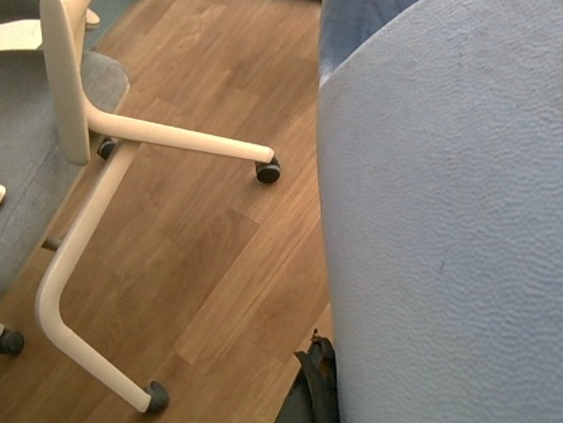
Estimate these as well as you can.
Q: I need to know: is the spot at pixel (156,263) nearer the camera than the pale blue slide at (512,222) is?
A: No
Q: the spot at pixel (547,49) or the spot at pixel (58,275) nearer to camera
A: The spot at pixel (547,49)
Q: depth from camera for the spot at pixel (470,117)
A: 6.4 centimeters
